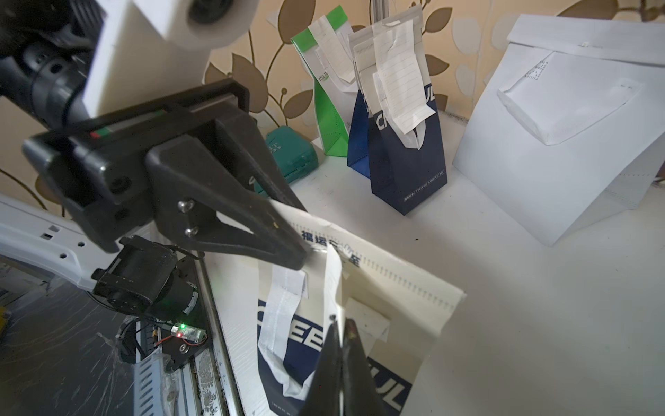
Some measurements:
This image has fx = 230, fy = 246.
[request] Which one is farther, camera-wise: the spot at (x=155, y=380) or the spot at (x=197, y=103)?
[reply] the spot at (x=155, y=380)
[request] How far into the scene is the spot at (x=421, y=173), counting from the camera?
[reply] 17.0 inches
[request] How far away from the viewer does the spot at (x=369, y=109) sit?
[reply] 14.3 inches
[request] Depth to the spot at (x=409, y=210), please.
[reply] 17.7 inches
[request] Work out how far the spot at (x=517, y=364) is from the camera's viewpoint.
[reply] 11.1 inches
[request] Please report the distance between the lens and the spot at (x=588, y=245).
[reply] 13.9 inches
[request] What's the length of the vector from the spot at (x=197, y=103) to the spot at (x=155, y=380)?
[reply] 16.3 inches
